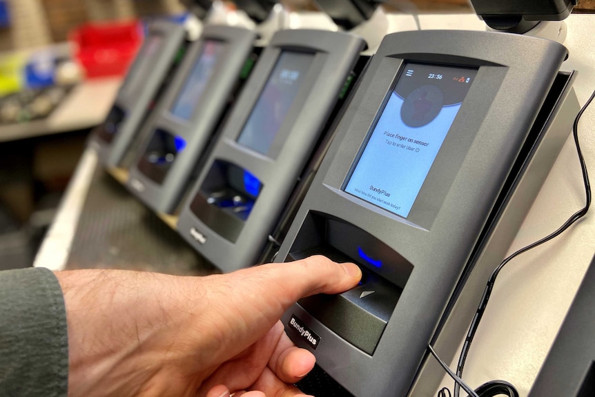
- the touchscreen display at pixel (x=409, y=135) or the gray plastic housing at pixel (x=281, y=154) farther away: the gray plastic housing
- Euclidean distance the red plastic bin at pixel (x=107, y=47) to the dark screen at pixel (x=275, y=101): 1.10 meters
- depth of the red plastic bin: 1.62 meters
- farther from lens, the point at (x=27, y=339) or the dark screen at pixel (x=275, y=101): the dark screen at pixel (x=275, y=101)
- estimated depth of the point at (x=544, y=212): 0.48 meters
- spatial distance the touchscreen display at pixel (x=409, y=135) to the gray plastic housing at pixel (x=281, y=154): 0.14 meters
